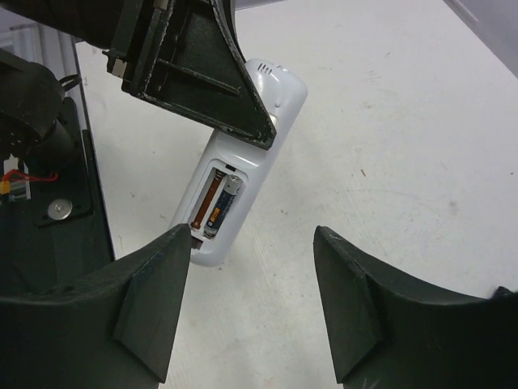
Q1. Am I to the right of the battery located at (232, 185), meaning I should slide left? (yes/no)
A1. Yes

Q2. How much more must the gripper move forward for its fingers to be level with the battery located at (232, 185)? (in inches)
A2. Looks like 2.1 inches.

